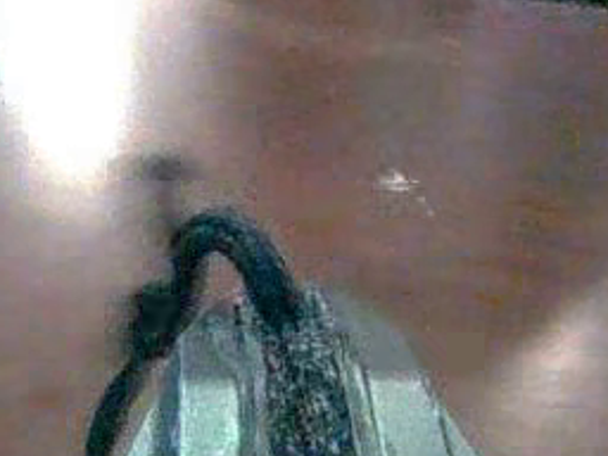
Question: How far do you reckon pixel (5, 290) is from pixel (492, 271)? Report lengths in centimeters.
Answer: Just about 16.0 cm.

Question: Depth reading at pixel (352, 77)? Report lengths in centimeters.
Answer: Somewhere near 48.3 cm.

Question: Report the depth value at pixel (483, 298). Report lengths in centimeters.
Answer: Around 31.7 cm.

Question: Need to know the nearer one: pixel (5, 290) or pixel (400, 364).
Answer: Pixel (400, 364) is nearer.

